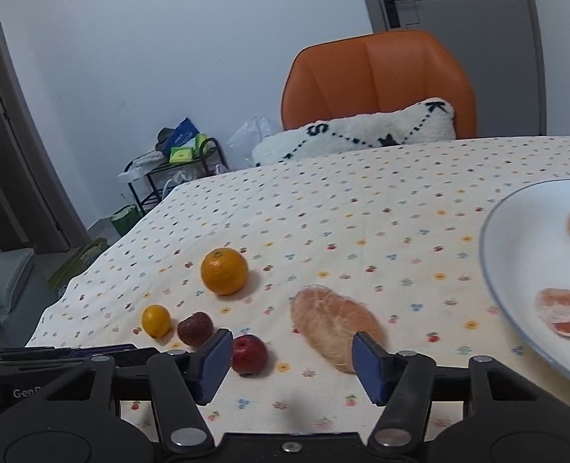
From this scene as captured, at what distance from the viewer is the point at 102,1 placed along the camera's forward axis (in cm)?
164.7

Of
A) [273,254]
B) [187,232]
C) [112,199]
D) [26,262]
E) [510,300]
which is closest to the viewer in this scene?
[510,300]

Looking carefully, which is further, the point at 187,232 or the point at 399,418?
the point at 187,232

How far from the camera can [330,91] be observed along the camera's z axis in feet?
2.727

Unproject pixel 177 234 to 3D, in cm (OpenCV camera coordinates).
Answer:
(-13.1, 0.3, 40.9)

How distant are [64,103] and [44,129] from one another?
11.17 inches

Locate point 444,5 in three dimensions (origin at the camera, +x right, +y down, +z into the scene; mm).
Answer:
(765, -1119, 1304)

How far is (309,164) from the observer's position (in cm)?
48.5

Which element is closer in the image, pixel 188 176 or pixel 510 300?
pixel 510 300

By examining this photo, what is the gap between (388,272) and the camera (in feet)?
0.808

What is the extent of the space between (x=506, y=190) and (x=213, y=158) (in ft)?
6.199

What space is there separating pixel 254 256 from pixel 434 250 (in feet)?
0.516

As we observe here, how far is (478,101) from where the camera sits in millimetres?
1518

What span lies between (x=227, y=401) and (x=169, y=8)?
2.111 m

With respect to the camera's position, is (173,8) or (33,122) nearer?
(173,8)

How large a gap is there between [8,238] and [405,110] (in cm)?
371.5

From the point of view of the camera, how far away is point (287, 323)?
23.2cm

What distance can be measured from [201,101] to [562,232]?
2021 mm

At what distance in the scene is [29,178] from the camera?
7.427 ft

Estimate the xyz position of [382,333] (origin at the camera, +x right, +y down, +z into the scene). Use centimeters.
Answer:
(5.8, 6.1, 19.6)

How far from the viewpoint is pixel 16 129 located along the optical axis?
206.3 centimetres

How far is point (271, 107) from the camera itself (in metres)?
1.861

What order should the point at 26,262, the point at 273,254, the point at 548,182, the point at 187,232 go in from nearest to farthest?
the point at 548,182 < the point at 273,254 < the point at 187,232 < the point at 26,262
